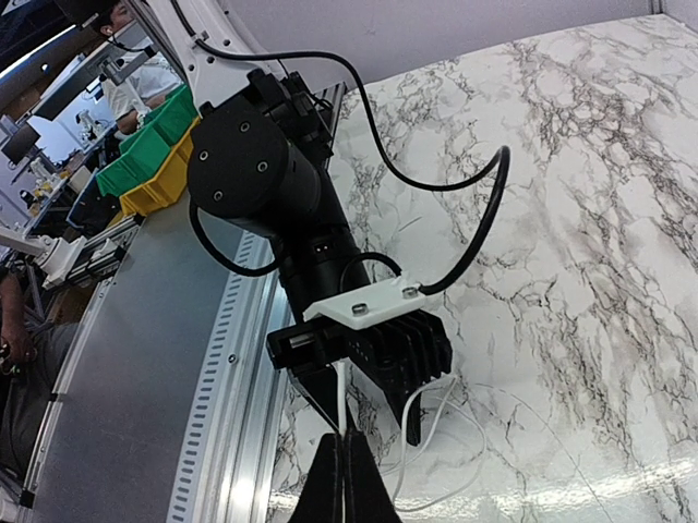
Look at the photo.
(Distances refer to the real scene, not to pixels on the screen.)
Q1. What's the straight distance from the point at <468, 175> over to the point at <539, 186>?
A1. 85 mm

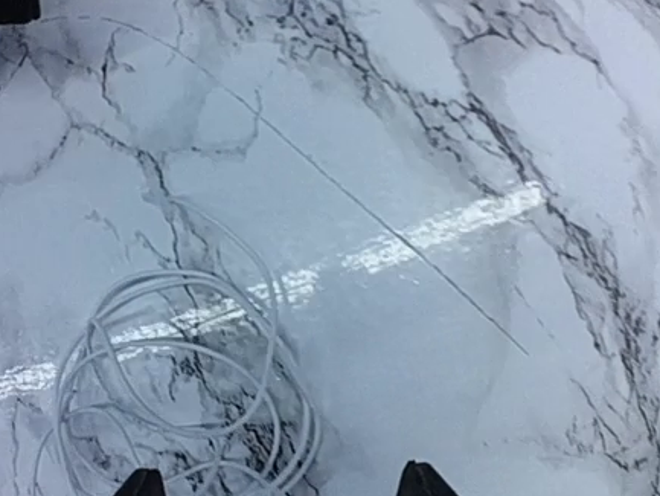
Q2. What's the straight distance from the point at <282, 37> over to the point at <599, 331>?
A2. 143 mm

